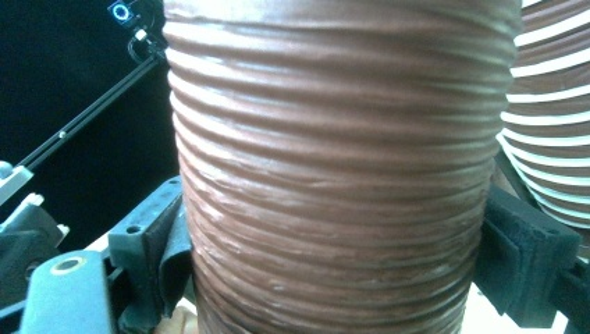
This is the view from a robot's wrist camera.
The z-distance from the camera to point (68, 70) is 116 centimeters.
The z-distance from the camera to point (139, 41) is 133 centimeters.
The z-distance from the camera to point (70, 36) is 117 centimeters.
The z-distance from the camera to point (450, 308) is 6 centimeters.
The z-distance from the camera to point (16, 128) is 105 centimeters.
